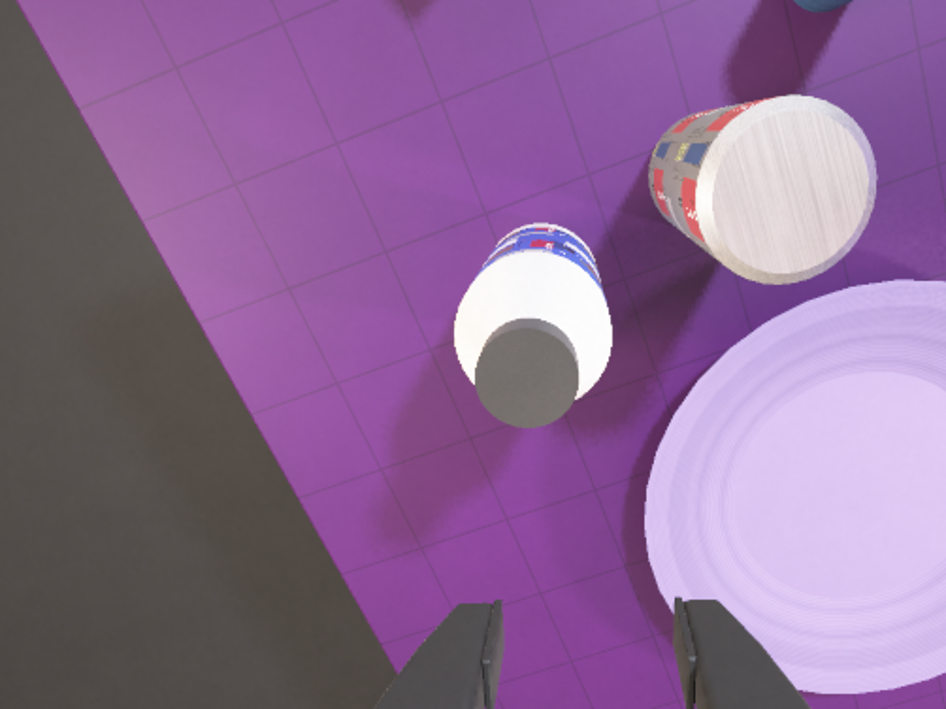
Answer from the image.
The forward distance from the fingertips along the tool axis to the spot at pixel (897, 553) is 25.5 cm.
The arm's lateral step to align the jaws with the bottle at (528, 346) is 1.6 cm to the left.
Of the plate at (880, 481) and the can at (767, 185), the one with less distance to the fingertips is the can.
The gripper-frame vertical offset from the gripper line to the bottle at (528, 346) comes out to 2.7 cm up.
The off-center distance of the spot at pixel (897, 553) from the gripper centerline is 17.6 cm to the right.
The TCP must translate sideways to align with the spot at pixel (651, 310), by 3.3 cm to the right.
The approach-axis offset between the TCP and the bottle at (528, 346) is 9.4 cm.
